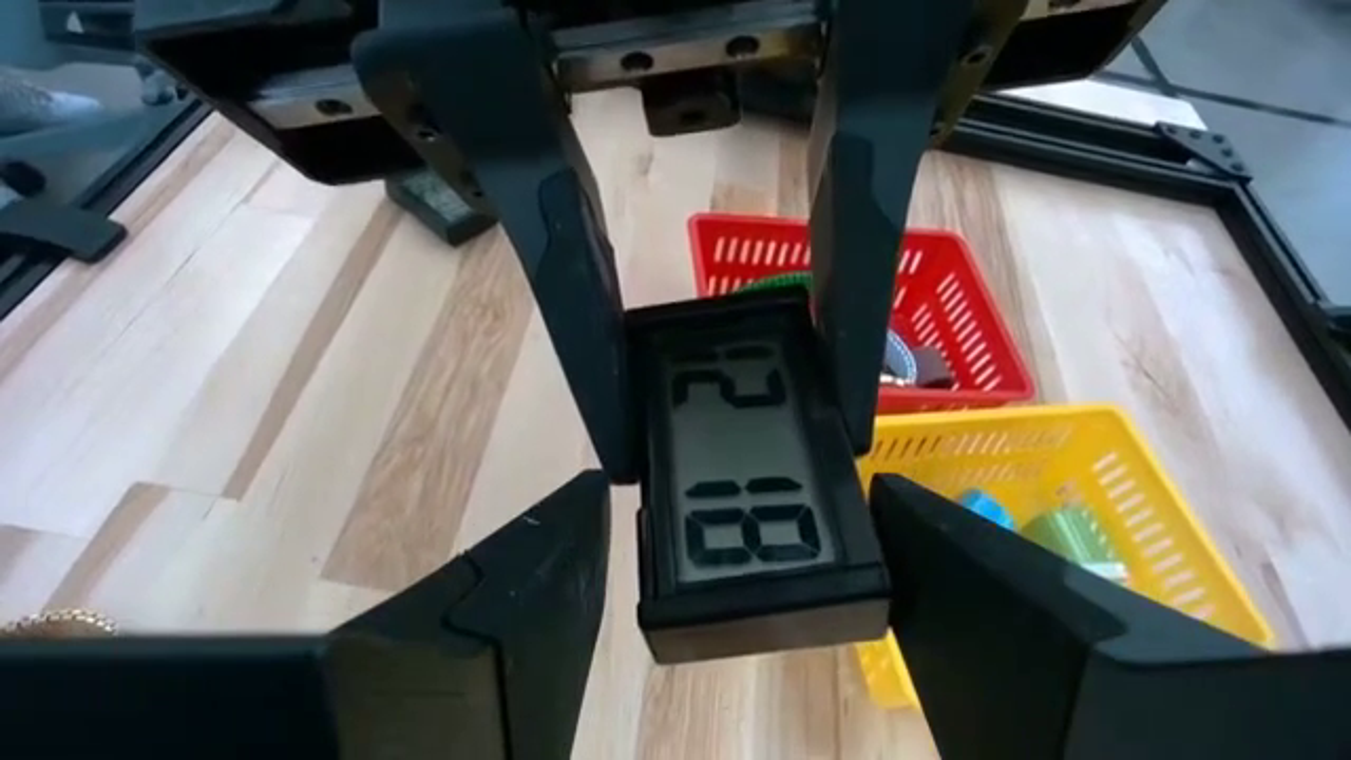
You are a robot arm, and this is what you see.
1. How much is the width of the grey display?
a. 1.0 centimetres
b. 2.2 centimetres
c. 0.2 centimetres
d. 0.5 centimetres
b.
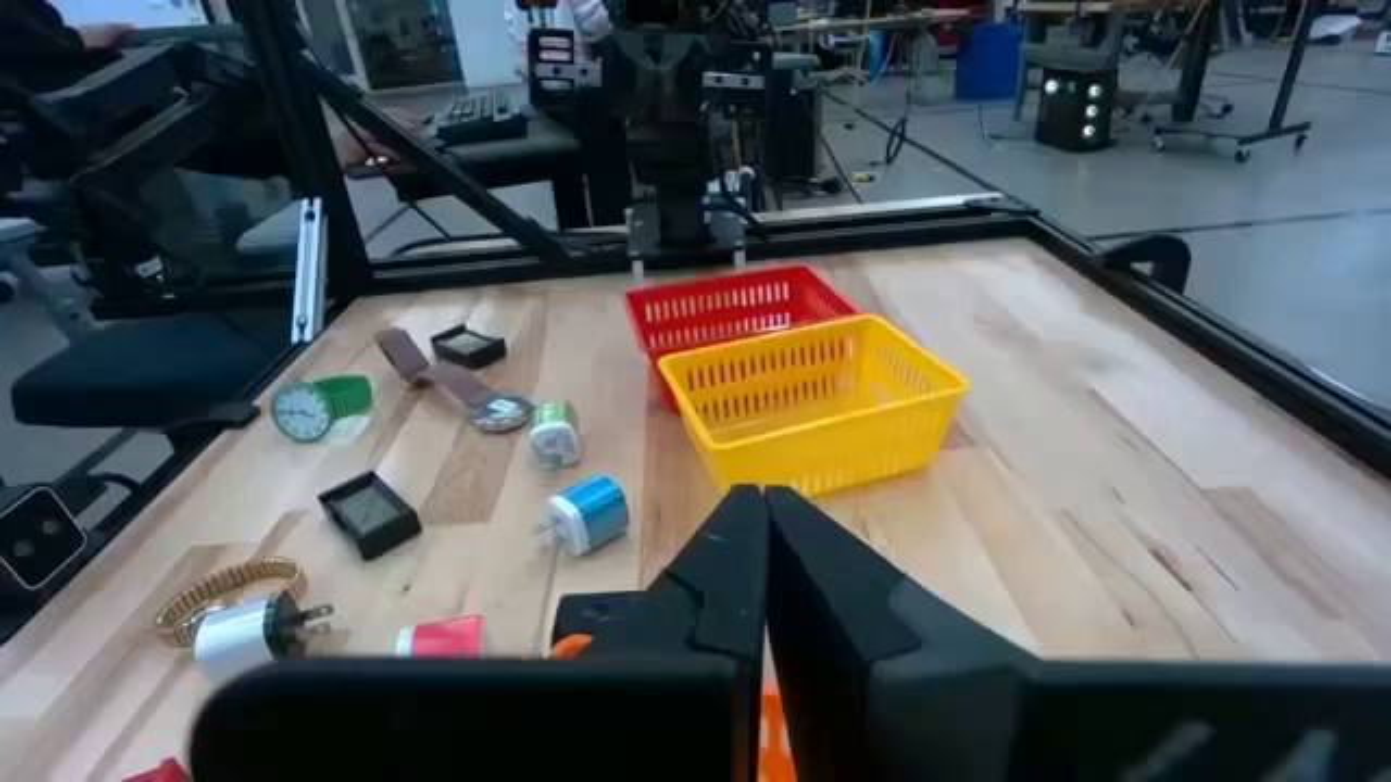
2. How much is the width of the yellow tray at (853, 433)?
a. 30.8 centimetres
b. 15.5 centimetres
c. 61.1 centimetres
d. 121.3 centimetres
b.
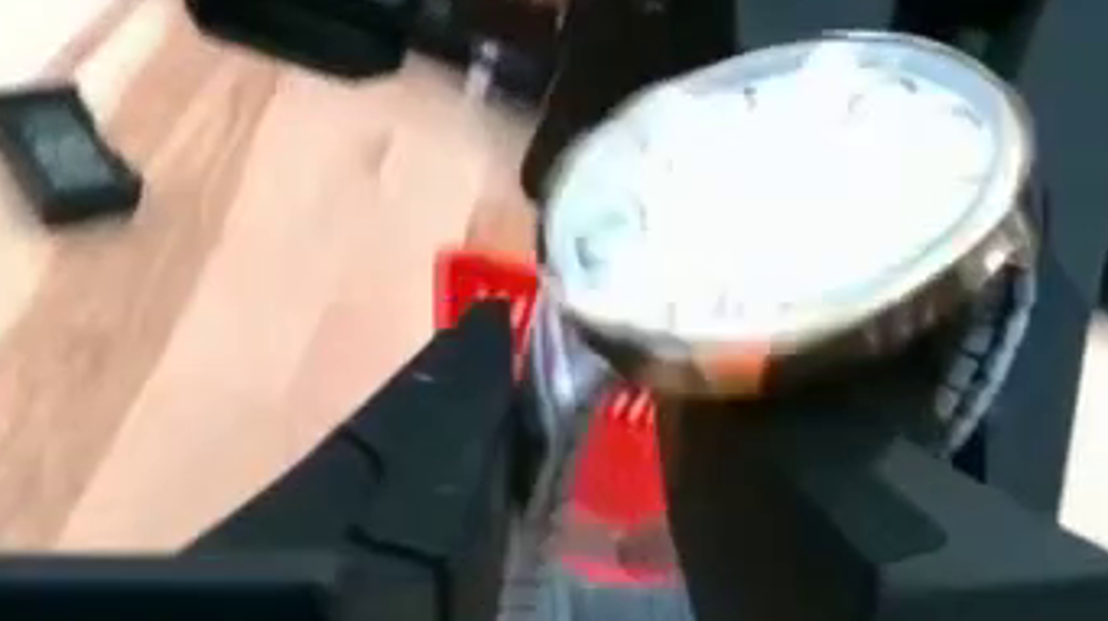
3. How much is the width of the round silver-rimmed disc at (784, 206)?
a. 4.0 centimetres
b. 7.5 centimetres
a.
